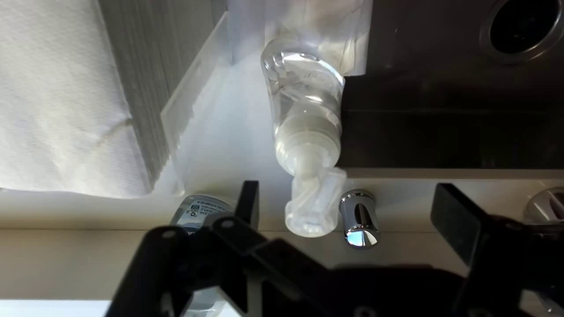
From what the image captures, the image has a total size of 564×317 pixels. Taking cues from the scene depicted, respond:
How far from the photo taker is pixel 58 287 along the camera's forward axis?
0.383m

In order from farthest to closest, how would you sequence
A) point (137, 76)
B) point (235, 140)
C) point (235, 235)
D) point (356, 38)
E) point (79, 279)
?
point (79, 279)
point (235, 140)
point (356, 38)
point (137, 76)
point (235, 235)

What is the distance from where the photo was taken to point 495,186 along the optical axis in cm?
39.8

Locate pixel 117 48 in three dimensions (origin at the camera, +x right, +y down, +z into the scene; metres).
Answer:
(-0.061, -0.041, 0.118)

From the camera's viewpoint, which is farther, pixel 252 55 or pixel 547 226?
pixel 547 226

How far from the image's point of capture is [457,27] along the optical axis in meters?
0.447

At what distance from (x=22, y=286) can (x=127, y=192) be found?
358 mm

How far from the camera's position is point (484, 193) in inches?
15.92

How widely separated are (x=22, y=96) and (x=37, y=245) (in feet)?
1.327

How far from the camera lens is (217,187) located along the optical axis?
0.399 metres

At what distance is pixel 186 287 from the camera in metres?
0.106

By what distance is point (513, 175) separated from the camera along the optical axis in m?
0.396

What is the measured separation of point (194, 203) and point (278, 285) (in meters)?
0.330

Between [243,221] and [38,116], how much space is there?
9.2cm

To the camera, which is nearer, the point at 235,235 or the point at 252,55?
the point at 235,235

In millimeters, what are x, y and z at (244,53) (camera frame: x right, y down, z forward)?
(-36, -97, 295)

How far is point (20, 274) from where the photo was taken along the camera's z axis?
1.295ft

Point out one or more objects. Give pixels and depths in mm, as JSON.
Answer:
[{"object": "broad whitish collar", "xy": [307, 143], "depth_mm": 186}]
